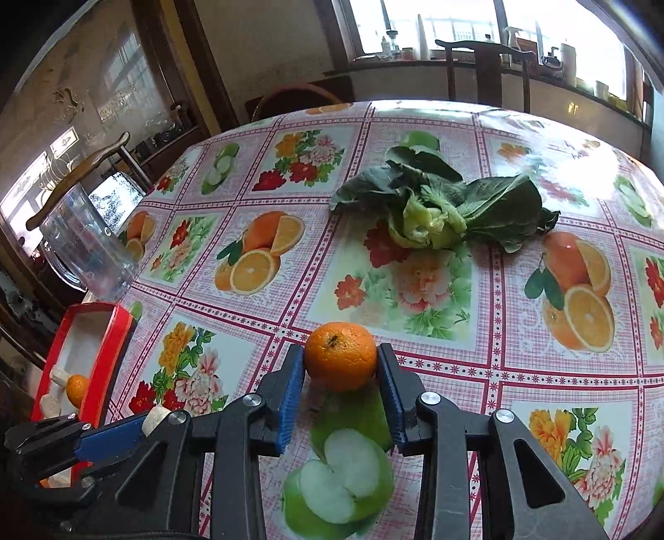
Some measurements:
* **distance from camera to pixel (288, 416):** 78 millimetres
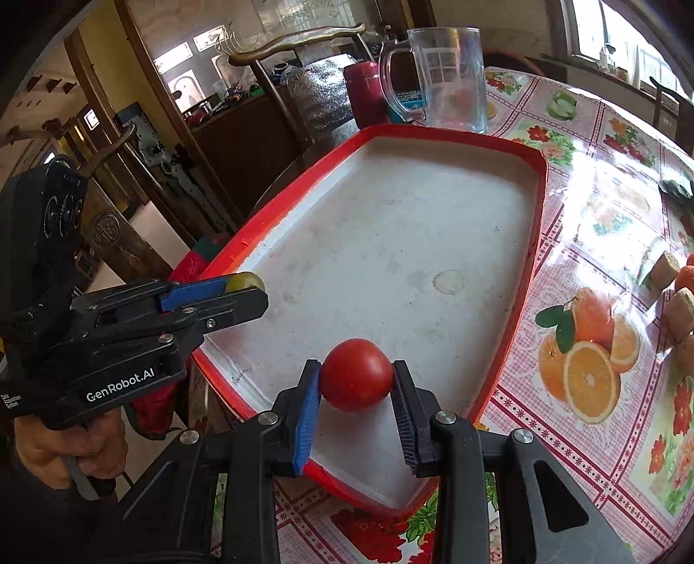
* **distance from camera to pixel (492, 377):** 99 millimetres
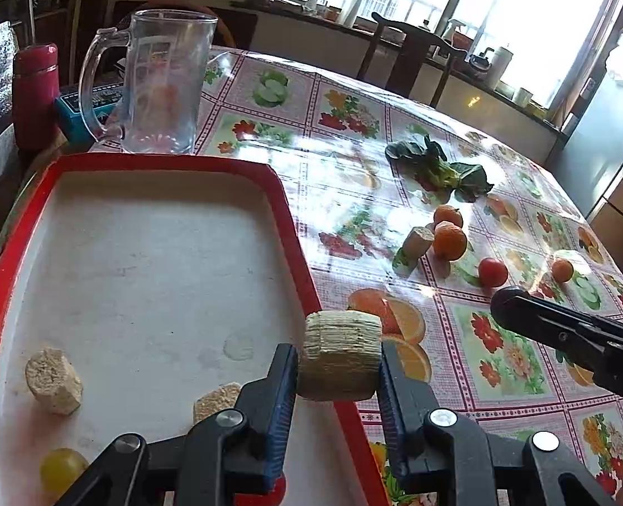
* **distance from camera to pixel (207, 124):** 390 millimetres
